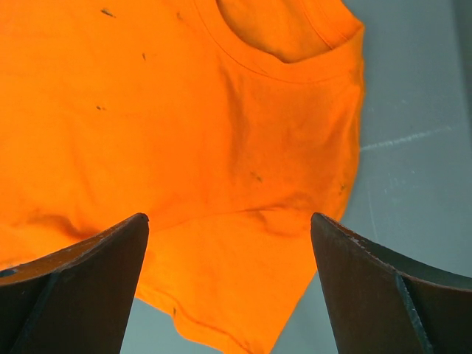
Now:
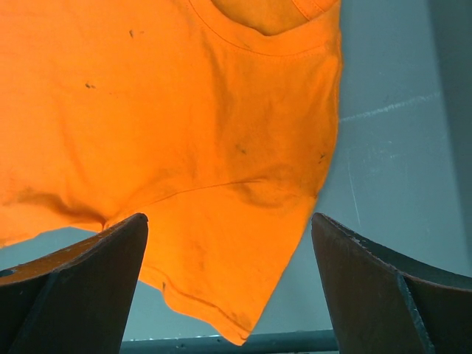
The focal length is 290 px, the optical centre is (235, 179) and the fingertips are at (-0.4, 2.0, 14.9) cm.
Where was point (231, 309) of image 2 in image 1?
[244, 337]
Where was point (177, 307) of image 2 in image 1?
[187, 333]
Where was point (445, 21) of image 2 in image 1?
out of view
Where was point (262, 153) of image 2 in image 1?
[278, 180]
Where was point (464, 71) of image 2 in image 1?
out of view
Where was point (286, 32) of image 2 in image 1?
[306, 59]
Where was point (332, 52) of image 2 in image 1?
[354, 81]
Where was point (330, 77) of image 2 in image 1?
[351, 106]
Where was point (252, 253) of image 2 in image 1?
[267, 281]
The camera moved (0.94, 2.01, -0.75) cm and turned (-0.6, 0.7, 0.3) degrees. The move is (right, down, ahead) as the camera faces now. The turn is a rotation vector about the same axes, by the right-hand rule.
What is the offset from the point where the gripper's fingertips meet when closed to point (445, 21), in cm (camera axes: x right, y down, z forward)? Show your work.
Same point in image 1: out of view, so can't triangulate
Depth ≈ 18.8 cm
Right of the camera ≈ 13.8 cm
Down from the camera ≈ -10.4 cm
Offset = (right, down, depth) − fingertips = (13.8, -10.4, 18.8) − (-0.4, 2.0, 14.9) = (14.2, -12.4, 3.9) cm
Between the fingers? no
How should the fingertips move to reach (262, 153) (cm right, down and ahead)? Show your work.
Same point in image 1: (278, 180)
Lens distortion: small
With the camera's turn undone = (278, 180) rotated by (0.6, -0.7, -0.3) degrees = (274, 177)
Disparity in y = 177 − 153 = 24 px
Pixels from centre = 177 − 179 = -2 px
Depth = (focal length × move down − pixels from centre × move ahead) ÷ disparity = (290 × 2.01 − (-2) × (-0.75)) ÷ 24 = (582.9 − 1.5) ÷ 24 = 581.4 ÷ 24 = 24.2 cm
Right of the camera = (x − centre x) × depth ÷ focal length = (262 − 235) × 24.2 ÷ 290 = 2.3 cm
Down from the camera = (y − centre y) × depth ÷ focal length = (153 − 179) × 24.2 ÷ 290 = -2.2 cm
Offset = (right, down, depth) − fingertips = (2.3, -2.2, 24.2) − (-0.4, 2.0, 14.9) = (2.7, -4.2, 9.3) cm
Between the fingers? no
